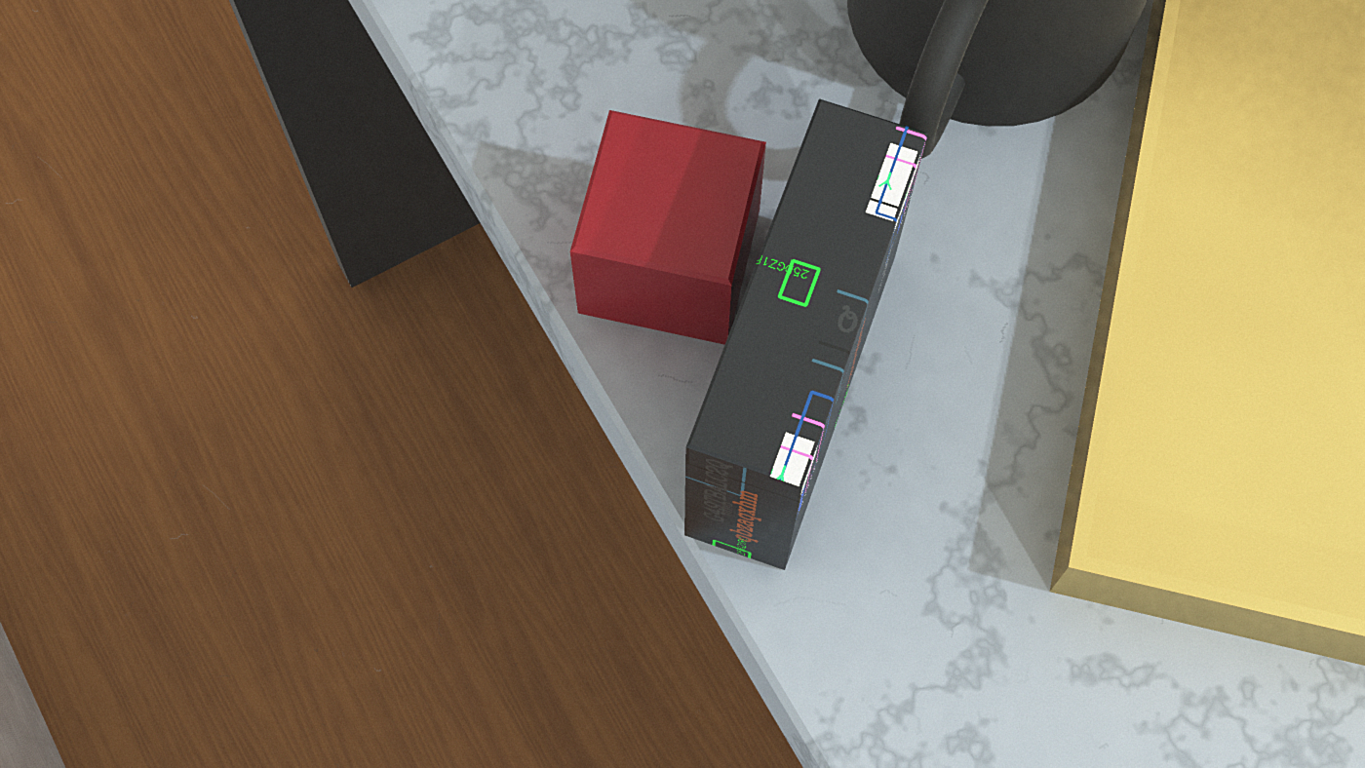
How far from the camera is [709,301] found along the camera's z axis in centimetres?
47.2

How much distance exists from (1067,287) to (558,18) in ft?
0.55

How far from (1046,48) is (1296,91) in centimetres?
9.0

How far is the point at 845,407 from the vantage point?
19.34 inches

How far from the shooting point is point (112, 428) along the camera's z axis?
3.916 ft

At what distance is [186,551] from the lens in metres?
1.16

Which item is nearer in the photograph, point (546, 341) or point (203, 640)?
point (203, 640)

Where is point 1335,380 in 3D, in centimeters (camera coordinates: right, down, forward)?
(17.8, -0.1, 49.1)

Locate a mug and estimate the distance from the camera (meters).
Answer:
(1000,59), 0.489 meters

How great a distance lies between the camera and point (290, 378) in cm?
120.7

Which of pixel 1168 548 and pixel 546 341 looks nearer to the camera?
pixel 1168 548

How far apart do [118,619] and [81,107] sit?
1.234 feet

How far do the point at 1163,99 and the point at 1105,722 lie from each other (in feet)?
0.60

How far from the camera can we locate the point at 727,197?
467mm

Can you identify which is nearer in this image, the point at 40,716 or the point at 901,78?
the point at 901,78

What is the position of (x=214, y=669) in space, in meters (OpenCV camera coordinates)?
(-0.295, 0.179, 1.136)

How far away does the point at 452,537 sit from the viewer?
1.17 meters

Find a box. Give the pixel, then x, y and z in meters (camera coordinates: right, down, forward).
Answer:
(799, 333), at (0.027, -0.012, 0.420)

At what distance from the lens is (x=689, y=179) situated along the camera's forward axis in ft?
1.54
